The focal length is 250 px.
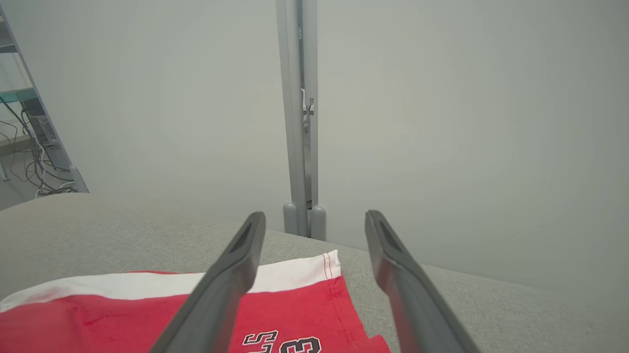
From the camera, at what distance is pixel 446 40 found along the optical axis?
16.40 inches

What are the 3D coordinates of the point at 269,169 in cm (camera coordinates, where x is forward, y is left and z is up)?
(63.8, 11.7, 1.8)

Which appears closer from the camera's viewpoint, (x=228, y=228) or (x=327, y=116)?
(x=228, y=228)

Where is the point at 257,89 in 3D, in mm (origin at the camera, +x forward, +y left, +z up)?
(569, 129, 194)

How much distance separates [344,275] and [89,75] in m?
0.967

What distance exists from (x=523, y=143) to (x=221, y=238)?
51.3cm

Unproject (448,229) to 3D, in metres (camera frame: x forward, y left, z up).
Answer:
(0.528, -0.291, -0.116)

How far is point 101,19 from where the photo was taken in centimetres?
64.9

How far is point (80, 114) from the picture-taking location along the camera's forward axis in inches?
32.96

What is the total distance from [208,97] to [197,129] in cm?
10.2

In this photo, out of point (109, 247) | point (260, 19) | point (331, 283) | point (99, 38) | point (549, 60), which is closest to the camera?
point (331, 283)

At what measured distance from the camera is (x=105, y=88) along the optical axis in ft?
2.443

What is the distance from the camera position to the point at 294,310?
0.670ft

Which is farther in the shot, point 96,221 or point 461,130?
point 461,130

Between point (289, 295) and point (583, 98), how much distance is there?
1.688 ft

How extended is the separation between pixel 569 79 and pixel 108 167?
1284 mm

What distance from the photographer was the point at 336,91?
51.8 cm

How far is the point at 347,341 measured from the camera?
0.178 meters

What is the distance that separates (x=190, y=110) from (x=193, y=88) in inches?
2.27

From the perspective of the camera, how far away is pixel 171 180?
80.3 cm

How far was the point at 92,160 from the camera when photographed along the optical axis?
93.0 centimetres

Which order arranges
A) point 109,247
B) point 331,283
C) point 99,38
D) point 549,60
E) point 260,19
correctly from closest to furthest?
point 331,283
point 109,247
point 549,60
point 260,19
point 99,38
